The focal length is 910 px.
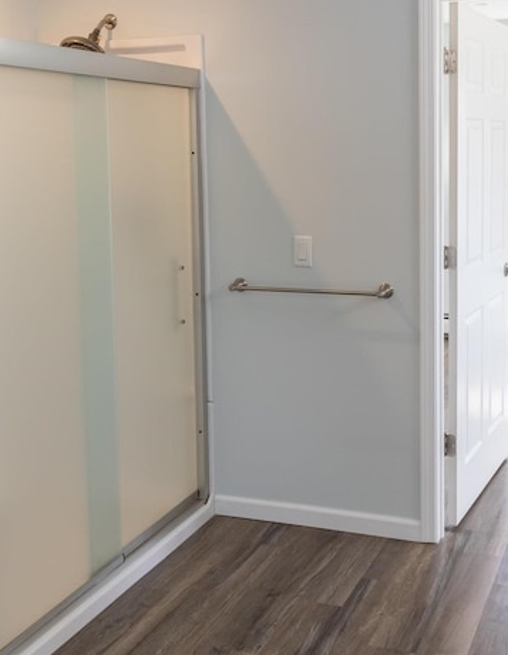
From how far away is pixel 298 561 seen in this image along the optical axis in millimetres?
3373

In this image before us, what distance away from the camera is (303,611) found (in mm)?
3038

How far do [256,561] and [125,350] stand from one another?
0.91m

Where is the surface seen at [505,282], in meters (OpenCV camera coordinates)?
(1.15, -0.20, 4.08)

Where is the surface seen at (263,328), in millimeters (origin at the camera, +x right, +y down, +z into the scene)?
(41, 0, 3587)

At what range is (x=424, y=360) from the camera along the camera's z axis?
3333 millimetres

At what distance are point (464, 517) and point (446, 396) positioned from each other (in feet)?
1.57

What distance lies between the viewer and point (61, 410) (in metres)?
2.88

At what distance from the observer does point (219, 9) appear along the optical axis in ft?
11.2

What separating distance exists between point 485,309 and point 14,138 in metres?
2.11

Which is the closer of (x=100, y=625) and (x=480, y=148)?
(x=100, y=625)

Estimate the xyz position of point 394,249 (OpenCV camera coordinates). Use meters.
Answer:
(0.52, -0.28, 3.32)

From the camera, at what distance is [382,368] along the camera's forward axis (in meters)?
3.42

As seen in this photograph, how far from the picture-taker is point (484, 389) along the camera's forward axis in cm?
384

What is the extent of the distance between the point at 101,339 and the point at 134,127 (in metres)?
0.73

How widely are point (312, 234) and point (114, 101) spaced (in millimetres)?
902

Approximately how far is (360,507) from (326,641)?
2.55 ft

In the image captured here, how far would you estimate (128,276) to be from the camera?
3154 mm

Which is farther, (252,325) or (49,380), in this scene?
(252,325)

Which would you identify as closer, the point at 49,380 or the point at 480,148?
the point at 49,380

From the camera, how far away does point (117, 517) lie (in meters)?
3.21
